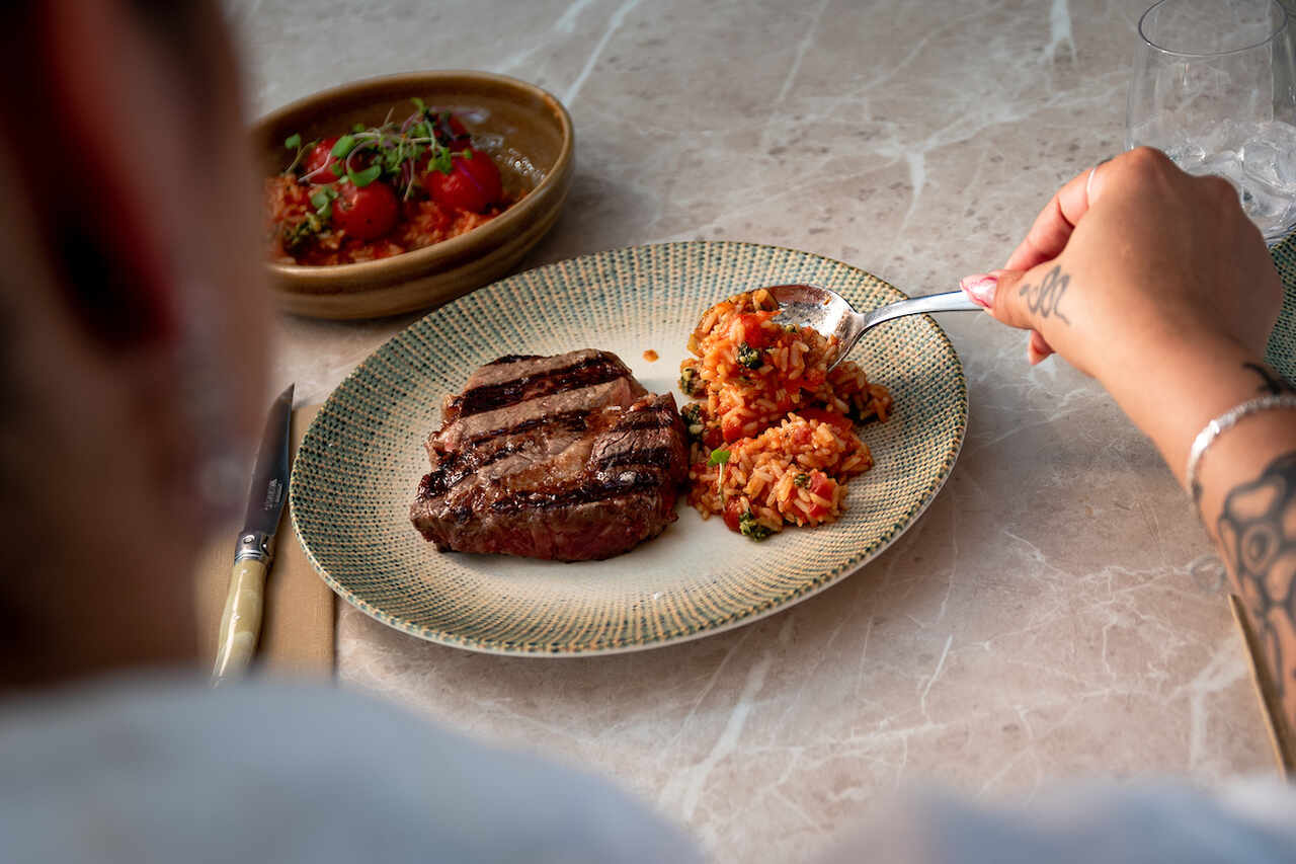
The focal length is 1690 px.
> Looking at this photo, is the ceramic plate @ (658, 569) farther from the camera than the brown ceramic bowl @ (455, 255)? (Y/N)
N
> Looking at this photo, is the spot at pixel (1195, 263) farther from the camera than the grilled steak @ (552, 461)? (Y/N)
N
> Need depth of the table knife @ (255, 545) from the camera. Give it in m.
0.709 metres
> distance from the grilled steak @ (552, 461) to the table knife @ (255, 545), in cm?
12.9 centimetres
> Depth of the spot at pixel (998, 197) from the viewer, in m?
0.888 metres
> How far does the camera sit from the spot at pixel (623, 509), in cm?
68.6 centimetres
